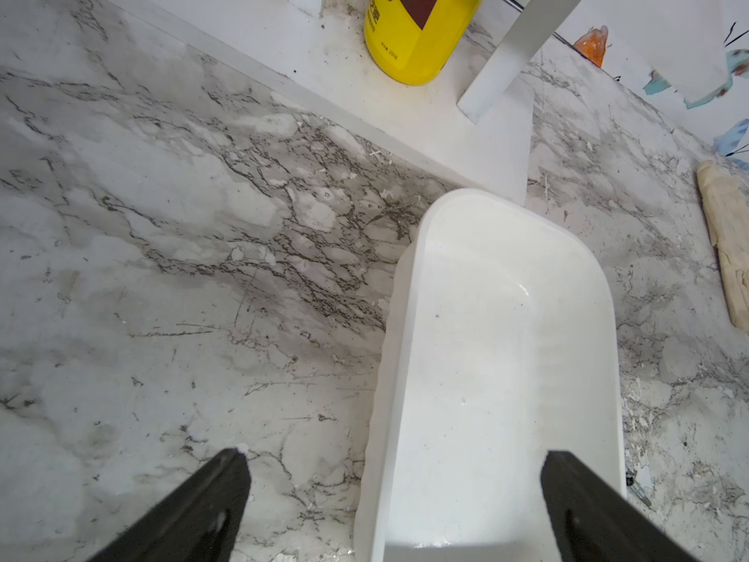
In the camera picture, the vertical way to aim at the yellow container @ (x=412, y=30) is up.
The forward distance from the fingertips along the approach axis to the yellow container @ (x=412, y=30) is 0.211 m.
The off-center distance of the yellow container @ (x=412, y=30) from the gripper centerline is 0.014 m to the right.
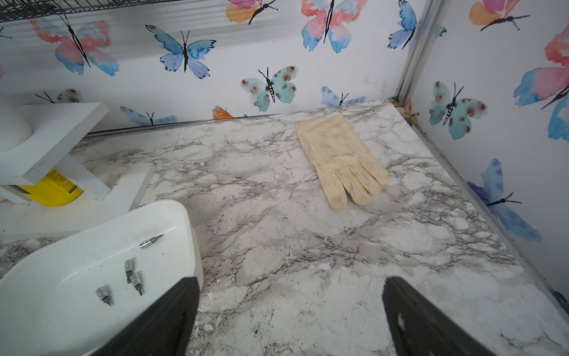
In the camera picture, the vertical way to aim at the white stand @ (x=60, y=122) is up.
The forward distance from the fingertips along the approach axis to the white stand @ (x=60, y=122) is 0.229 m.
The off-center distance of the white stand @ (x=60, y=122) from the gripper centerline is 0.335 m to the left.
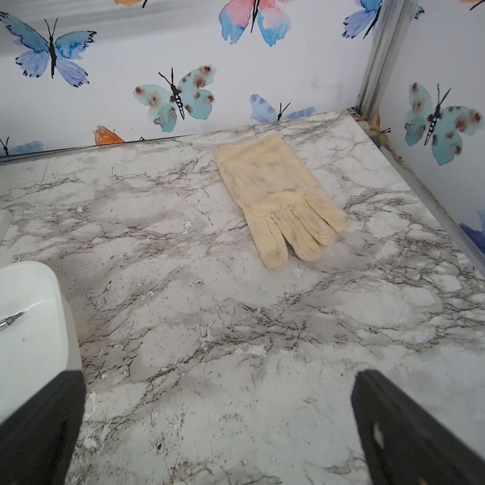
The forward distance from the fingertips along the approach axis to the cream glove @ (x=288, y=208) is 0.321 m.
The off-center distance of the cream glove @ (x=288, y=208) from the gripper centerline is 0.107 m to the right.
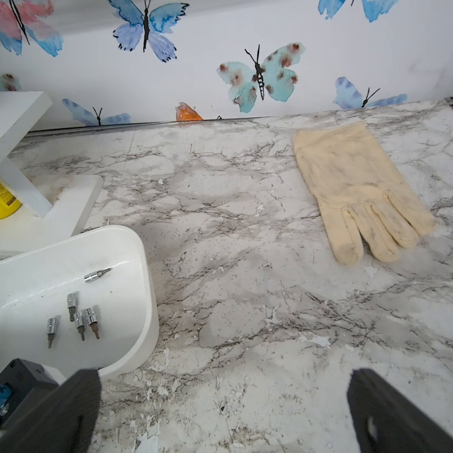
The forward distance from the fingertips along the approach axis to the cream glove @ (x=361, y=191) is 0.302 m.
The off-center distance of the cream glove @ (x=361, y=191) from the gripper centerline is 0.202 m to the right.
